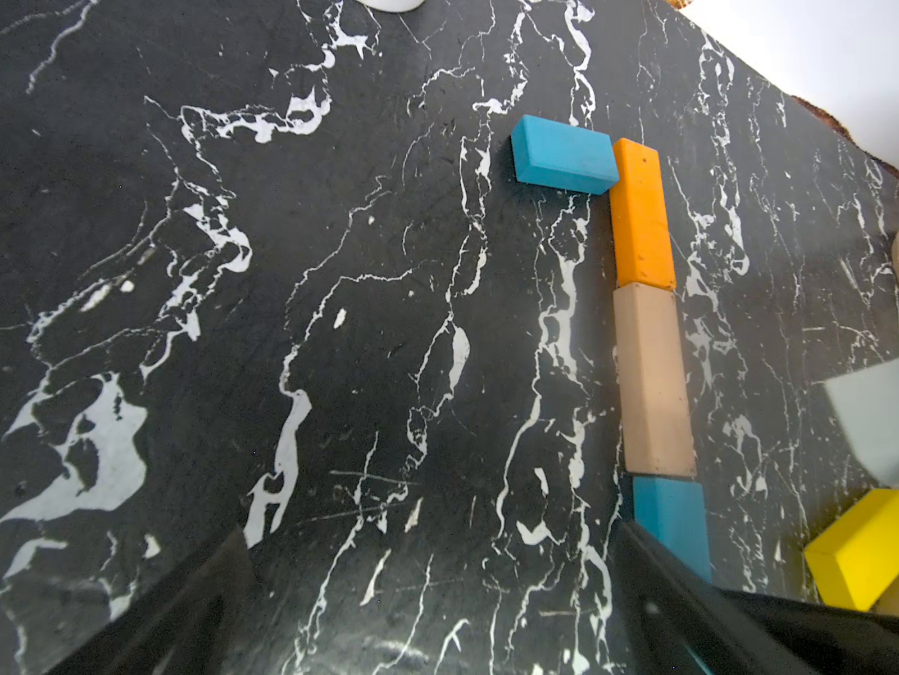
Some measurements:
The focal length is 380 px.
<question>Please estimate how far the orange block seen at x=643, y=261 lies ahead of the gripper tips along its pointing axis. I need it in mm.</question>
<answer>137 mm</answer>
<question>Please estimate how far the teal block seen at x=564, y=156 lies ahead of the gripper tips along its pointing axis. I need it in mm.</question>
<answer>160 mm</answer>
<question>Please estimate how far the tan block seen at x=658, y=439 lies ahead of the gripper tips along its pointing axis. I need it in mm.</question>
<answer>75 mm</answer>
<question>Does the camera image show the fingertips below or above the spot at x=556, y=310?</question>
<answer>Below</answer>
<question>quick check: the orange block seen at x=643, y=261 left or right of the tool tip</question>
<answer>Right</answer>
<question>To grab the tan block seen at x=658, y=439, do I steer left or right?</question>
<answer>Right</answer>
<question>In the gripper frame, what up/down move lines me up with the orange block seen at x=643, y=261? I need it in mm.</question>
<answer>Up by 25 mm</answer>
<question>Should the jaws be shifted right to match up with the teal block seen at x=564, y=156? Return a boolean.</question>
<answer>True</answer>
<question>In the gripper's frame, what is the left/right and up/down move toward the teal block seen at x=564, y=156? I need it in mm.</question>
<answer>Right by 72 mm / up by 73 mm</answer>
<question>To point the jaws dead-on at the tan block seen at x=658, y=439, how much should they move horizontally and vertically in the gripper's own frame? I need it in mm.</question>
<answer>Right by 107 mm / down by 36 mm</answer>
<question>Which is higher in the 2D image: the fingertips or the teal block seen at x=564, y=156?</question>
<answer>The teal block seen at x=564, y=156</answer>
